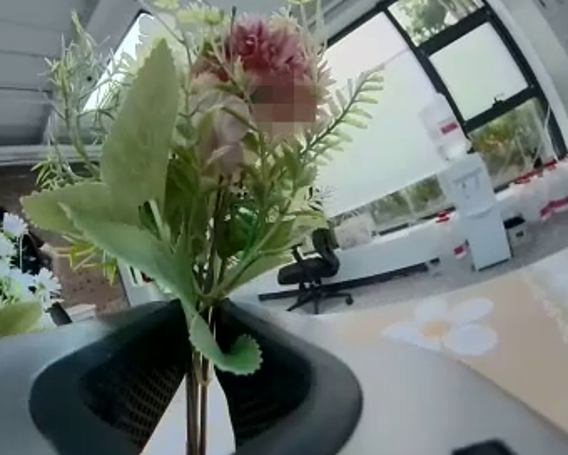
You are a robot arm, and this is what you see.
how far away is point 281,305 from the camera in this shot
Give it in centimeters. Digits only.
297.8

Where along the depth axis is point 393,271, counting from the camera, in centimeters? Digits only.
255.6

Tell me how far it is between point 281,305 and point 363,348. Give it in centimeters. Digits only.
265.3

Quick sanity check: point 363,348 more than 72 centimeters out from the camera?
No

